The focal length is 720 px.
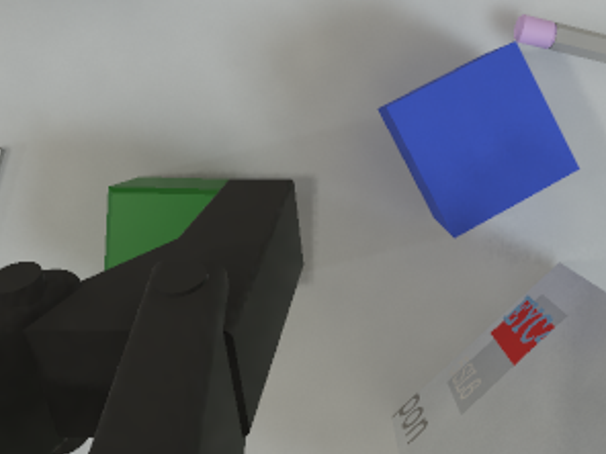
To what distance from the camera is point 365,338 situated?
0.695 feet

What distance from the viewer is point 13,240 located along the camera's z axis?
211 millimetres

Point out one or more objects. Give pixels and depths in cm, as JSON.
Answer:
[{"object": "block", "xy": [480, 140], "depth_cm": 16.7}]

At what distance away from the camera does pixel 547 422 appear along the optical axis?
148mm

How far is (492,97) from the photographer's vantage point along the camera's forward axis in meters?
0.165
